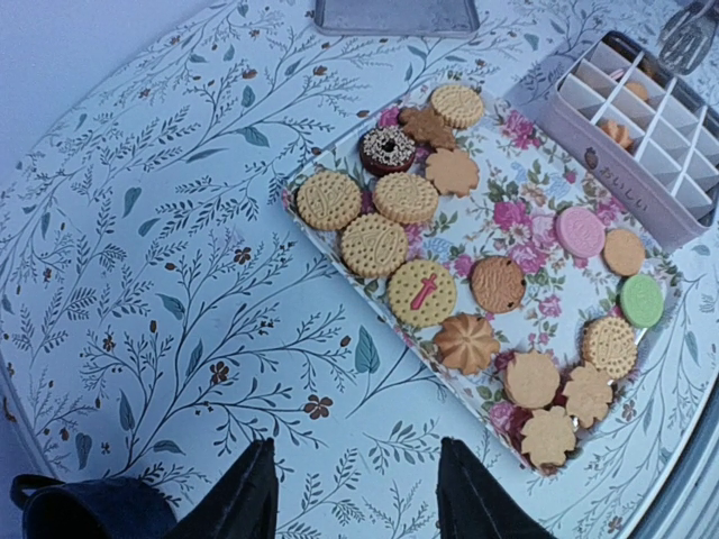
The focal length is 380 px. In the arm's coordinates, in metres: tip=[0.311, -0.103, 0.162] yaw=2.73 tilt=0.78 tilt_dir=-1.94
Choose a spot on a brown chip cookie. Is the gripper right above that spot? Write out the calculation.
Brown chip cookie: at (498, 275)
Where the gripper would land: (366, 419)
Gap right in the image ≈ 0.095 m
Gap up in the image ≈ 0.096 m
Image right, in the arm's axes = (cos(yaw), sin(yaw)) = (cos(2.73), sin(2.73)) = (-0.916, 0.400)
Image up, in the arm's axes = (-sin(yaw), cos(yaw)) = (-0.400, -0.916)
Move = gap right * image right + gap up * image up = 0.095 * (-0.916, 0.400) + 0.096 * (-0.400, -0.916) = (-0.125, -0.050) m
Target = tip + move = (0.311, -0.103) + (-0.125, -0.050) = (0.186, -0.153) m
Length of the move = sqrt((-0.125)^2 + (-0.050)^2) = 0.135 m
Lined up (within 0.02 m)? 0.135 >= 0.02, so no
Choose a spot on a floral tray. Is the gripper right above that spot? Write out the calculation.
Floral tray: at (533, 180)
Where the gripper would land: (366, 419)
Gap right in the image ≈ 0.141 m
Gap up in the image ≈ 0.182 m
Image right, in the arm's axes = (cos(yaw), sin(yaw)) = (cos(2.73), sin(2.73)) = (-0.916, 0.400)
Image up, in the arm's axes = (-sin(yaw), cos(yaw)) = (-0.400, -0.916)
Move = gap right * image right + gap up * image up = 0.141 * (-0.916, 0.400) + 0.182 * (-0.400, -0.916) = (-0.202, -0.110) m
Target = tip + move = (0.311, -0.103) + (-0.202, -0.110) = (0.109, -0.213) m
Length of the move = sqrt((-0.202)^2 + (-0.110)^2) = 0.230 m
Lined up (within 0.02 m)? 0.230 >= 0.02, so no
